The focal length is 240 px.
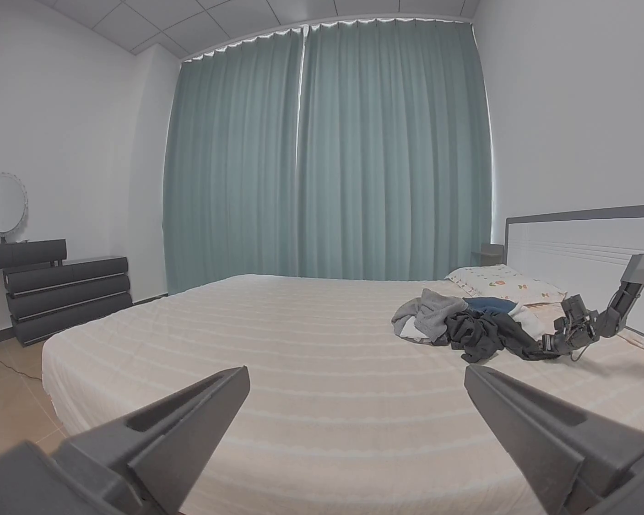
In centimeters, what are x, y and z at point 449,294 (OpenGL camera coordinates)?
(68.4, -20.2, -115.8)

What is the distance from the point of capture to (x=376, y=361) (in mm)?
580

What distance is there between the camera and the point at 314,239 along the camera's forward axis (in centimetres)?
205.8

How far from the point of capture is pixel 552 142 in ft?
2.677

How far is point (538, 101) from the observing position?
861 mm

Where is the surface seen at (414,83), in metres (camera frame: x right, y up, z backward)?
(0.770, 1.553, -1.695)

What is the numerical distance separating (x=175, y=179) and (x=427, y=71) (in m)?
2.780

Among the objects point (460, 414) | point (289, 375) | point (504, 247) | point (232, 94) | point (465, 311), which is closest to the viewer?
point (460, 414)

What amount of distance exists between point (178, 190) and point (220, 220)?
0.695 m

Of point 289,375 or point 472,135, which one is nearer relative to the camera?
point 289,375

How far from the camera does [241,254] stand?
2249 millimetres

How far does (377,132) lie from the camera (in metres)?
1.827

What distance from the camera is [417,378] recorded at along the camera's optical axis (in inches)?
19.07

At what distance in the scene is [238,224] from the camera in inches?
87.62

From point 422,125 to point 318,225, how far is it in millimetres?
1246

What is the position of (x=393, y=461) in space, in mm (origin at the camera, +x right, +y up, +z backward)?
(97, -310, -279)

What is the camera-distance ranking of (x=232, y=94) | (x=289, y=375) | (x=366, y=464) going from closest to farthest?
(x=366, y=464)
(x=289, y=375)
(x=232, y=94)

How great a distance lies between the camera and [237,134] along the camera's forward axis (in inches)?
84.80

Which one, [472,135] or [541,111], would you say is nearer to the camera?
[541,111]

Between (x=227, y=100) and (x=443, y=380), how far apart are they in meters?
2.862

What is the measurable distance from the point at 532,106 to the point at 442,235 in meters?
1.172

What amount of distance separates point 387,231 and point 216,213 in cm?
165.7
